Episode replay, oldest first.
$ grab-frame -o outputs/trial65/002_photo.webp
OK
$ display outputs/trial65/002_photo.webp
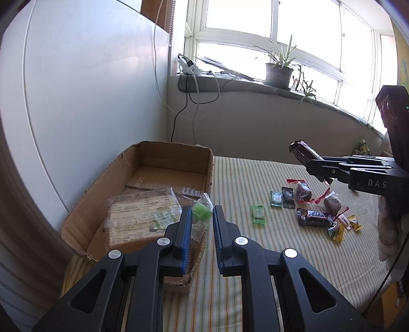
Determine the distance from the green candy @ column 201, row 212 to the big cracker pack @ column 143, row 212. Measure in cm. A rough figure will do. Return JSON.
{"estimate_cm": 12}
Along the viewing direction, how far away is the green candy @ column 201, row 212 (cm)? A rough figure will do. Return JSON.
{"estimate_cm": 12}
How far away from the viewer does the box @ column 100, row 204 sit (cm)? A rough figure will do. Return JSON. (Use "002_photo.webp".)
{"estimate_cm": 21}
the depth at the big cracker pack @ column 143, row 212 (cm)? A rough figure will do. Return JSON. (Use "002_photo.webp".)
{"estimate_cm": 20}
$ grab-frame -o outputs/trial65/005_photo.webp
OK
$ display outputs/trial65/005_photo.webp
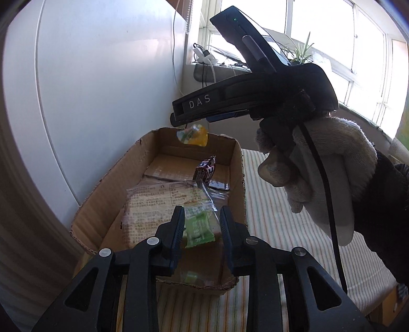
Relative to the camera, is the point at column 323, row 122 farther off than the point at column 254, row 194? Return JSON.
{"estimate": false}
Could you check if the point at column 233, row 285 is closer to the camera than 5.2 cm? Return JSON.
{"estimate": false}
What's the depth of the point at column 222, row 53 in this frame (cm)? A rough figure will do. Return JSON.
{"estimate_cm": 89}
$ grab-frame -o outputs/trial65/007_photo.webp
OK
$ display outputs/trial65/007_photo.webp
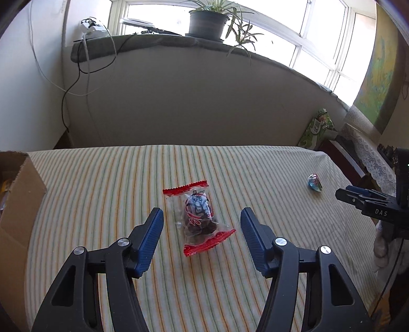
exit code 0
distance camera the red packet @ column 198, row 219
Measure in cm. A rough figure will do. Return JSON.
{"estimate_cm": 15}
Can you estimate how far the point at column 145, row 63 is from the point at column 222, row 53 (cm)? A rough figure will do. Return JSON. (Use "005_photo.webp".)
{"estimate_cm": 86}
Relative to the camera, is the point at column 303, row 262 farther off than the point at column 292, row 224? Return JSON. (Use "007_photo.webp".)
{"estimate": false}
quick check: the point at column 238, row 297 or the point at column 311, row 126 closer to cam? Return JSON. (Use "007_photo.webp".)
{"estimate": "point at column 238, row 297"}
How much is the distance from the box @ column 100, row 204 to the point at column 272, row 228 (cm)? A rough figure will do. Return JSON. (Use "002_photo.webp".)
{"estimate_cm": 28}
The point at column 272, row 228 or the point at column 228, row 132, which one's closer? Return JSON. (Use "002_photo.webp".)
{"estimate": "point at column 272, row 228"}
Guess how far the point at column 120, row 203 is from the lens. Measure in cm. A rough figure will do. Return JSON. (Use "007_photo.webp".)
{"estimate_cm": 17}
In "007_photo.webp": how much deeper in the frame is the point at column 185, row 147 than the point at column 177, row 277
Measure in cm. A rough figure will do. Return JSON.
{"estimate_cm": 15}
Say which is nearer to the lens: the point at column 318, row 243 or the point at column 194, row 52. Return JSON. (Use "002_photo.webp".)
{"estimate": "point at column 318, row 243"}
